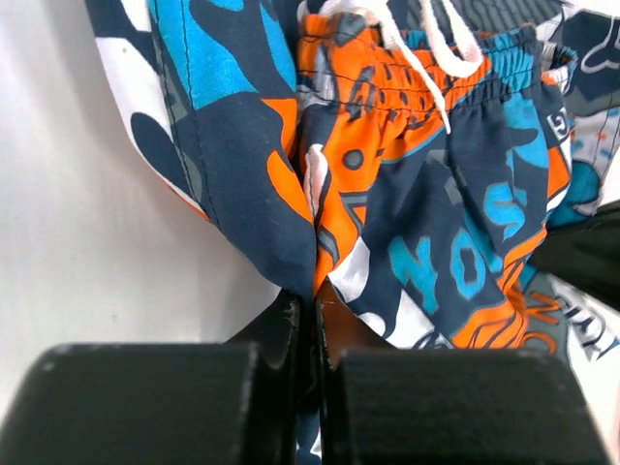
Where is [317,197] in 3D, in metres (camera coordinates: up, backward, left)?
(0.013, -0.124, -0.002)

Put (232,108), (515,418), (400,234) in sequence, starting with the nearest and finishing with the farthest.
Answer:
1. (515,418)
2. (232,108)
3. (400,234)

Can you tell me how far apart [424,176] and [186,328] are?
10.7 cm

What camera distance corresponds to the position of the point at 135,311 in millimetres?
127

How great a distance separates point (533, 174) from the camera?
0.155 metres

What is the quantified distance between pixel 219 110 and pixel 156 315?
0.073 meters

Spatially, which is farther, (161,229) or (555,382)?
(161,229)

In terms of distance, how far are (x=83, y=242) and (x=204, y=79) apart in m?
0.063

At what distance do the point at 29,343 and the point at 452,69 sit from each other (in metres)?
0.170

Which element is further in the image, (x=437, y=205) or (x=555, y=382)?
(x=437, y=205)

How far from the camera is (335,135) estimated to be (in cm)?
12.6

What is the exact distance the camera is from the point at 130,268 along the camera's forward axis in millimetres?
124

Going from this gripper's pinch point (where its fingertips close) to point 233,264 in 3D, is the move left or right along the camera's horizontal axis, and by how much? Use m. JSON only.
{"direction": "left", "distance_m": 0.028}

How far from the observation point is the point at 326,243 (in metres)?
0.124

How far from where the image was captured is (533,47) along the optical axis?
148 millimetres

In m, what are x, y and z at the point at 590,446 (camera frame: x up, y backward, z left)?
(-0.016, -0.028, -0.021)

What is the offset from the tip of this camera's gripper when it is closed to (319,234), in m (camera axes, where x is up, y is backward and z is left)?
(0.018, 0.025, -0.004)

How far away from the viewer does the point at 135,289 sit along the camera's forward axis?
126mm

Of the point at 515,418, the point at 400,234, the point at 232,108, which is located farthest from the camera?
the point at 400,234

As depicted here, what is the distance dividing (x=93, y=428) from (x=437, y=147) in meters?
0.144

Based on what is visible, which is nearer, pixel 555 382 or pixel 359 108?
pixel 555 382

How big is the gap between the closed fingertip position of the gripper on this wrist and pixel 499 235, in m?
0.080

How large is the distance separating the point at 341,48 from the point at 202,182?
2.49 inches

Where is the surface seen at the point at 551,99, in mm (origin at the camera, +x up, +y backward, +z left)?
(57, -155, -101)

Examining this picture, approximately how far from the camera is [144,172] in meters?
0.123

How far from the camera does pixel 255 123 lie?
110mm
